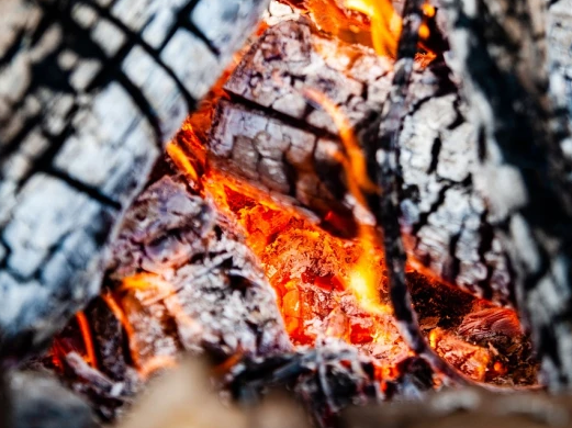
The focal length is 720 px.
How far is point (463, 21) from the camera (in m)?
0.336
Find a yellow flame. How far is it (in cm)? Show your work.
Pixel: (358, 190)
Edges: (321, 93), (378, 313)
Apparent size = sqrt((378 - 321)**2 + (313 - 93)**2) = 227 px
True size ~ 13.4 cm
Depth = focal length * true size / apparent size = 720 * 13.4 / 227 = 42.5 cm
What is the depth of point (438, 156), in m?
0.393
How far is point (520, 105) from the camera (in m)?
0.325
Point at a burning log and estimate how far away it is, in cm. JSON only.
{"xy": [426, 166], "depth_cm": 39.4}
